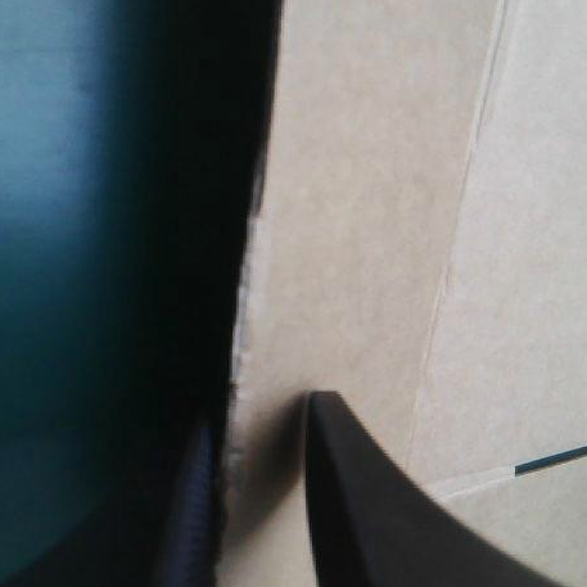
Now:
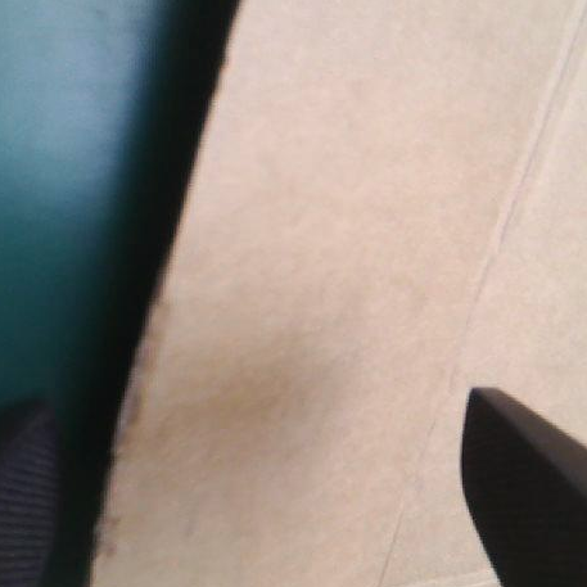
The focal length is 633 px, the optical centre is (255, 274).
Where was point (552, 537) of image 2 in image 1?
on the gripper
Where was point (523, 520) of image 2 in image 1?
on the gripper
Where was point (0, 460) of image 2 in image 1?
on the gripper
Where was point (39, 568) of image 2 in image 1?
on the gripper
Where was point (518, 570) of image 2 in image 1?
on the gripper
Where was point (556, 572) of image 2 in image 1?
on the gripper
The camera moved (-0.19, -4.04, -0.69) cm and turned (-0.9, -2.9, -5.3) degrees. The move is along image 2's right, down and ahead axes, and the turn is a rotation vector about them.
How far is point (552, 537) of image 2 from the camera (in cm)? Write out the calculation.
Match in image 1: it moves with the camera, so can't triangulate
Depth ~ 8.9 cm
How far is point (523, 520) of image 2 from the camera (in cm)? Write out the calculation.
Match in image 1: it moves with the camera, so can't triangulate
Depth ~ 9.7 cm
